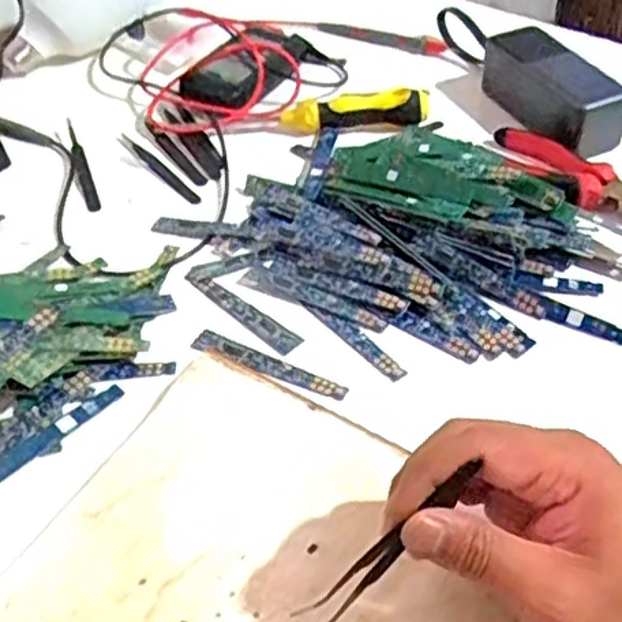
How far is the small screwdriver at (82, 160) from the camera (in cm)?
60.6
